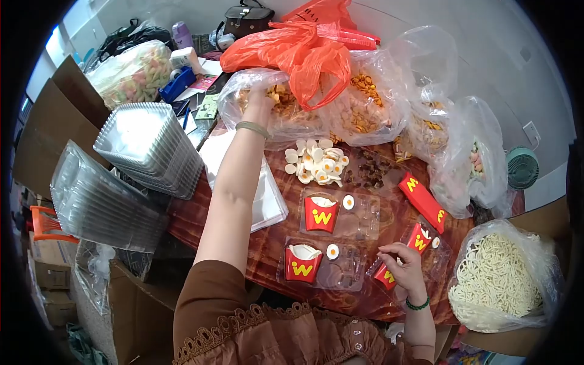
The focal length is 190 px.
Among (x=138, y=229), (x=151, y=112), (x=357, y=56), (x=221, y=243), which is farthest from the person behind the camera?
(x=357, y=56)

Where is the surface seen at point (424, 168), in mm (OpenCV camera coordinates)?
(413, -58, 499)

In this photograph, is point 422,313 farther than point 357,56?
No

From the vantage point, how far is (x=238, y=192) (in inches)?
11.78

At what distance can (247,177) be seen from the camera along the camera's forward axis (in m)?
0.318

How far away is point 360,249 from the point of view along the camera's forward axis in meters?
0.423

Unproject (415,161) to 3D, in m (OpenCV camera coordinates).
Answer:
(0.375, -0.080, 0.501)

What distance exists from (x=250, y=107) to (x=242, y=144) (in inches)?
3.97

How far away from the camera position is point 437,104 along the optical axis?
0.447 meters

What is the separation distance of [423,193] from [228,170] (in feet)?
1.619

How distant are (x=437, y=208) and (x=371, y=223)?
23.2 centimetres

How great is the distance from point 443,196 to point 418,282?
0.952 ft

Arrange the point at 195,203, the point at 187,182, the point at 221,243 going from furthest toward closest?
the point at 195,203
the point at 187,182
the point at 221,243

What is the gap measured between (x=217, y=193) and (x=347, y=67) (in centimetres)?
34.4

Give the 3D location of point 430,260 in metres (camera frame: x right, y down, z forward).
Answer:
(0.400, 0.221, 0.416)

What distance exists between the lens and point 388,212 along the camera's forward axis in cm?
45.3

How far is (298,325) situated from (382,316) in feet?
1.086

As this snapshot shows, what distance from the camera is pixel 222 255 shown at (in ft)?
0.696

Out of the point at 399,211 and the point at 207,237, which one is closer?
the point at 207,237

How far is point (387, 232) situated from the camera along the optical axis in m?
0.435

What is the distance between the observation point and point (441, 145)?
42.5 cm

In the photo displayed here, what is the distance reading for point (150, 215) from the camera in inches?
12.34

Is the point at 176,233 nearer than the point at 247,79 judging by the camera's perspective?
No
